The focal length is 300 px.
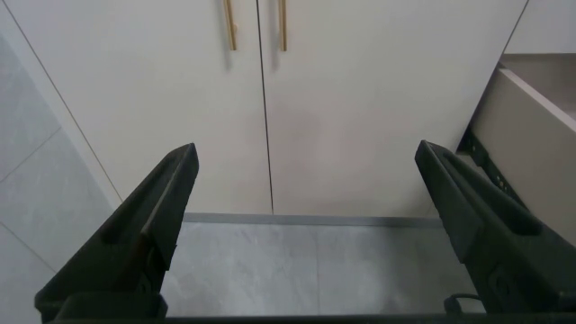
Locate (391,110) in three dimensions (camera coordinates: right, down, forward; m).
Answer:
(0.186, -0.101, 0.527)

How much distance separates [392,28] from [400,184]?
34.6 centimetres

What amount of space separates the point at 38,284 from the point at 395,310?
0.737m

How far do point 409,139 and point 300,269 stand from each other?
41.8 centimetres

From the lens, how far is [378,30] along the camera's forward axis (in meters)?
0.434

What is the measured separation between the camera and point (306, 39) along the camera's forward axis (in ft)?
1.467

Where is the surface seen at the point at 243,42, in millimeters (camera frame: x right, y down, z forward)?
(-66, -191, 455)

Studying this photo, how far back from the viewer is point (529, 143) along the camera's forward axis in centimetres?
42.2

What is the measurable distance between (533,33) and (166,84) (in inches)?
22.74

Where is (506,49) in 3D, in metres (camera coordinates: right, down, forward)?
(0.335, -0.179, 0.445)

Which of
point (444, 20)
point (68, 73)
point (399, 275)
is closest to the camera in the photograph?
point (444, 20)

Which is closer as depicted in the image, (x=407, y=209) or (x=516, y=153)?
(x=516, y=153)

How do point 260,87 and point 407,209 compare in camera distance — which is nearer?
point 260,87

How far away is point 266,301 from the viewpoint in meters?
0.702

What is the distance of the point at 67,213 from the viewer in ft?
1.985

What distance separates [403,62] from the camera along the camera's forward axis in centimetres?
46.6

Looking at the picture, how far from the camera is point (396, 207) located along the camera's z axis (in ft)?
2.323

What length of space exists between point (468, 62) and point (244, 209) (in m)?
0.548

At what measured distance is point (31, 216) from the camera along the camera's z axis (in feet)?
1.728

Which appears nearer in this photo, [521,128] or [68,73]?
[521,128]

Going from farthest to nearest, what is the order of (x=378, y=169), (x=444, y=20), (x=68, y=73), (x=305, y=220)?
(x=305, y=220)
(x=378, y=169)
(x=68, y=73)
(x=444, y=20)

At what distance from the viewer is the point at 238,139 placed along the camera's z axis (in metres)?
0.585

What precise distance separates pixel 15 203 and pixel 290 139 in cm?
48.6
